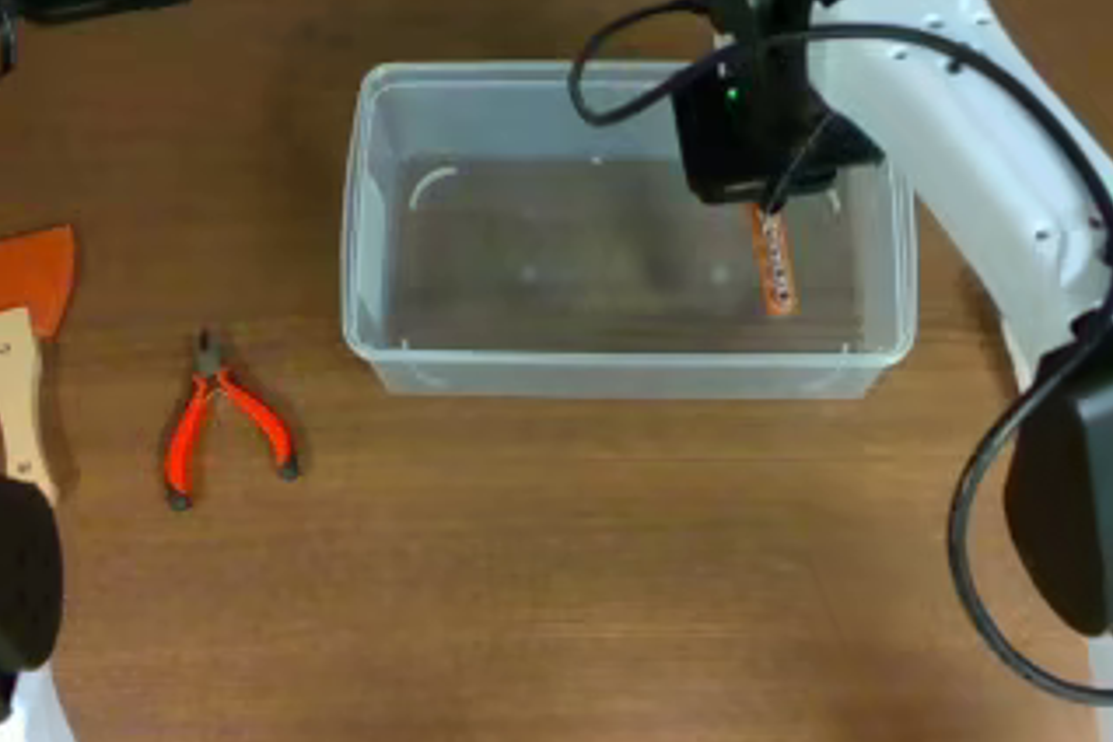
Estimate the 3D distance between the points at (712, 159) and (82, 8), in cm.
30.5
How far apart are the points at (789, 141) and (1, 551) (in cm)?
41.1
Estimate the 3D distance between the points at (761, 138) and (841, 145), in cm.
5.2
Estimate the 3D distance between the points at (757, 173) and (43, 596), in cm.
40.1
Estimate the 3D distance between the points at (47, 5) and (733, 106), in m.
0.317
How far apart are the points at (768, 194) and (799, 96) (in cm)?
10.5
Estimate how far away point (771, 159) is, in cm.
78.7
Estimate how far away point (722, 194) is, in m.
0.801
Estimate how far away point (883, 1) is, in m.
0.601
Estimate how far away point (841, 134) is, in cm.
80.0
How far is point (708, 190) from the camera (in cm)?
79.9
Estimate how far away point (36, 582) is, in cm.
53.6
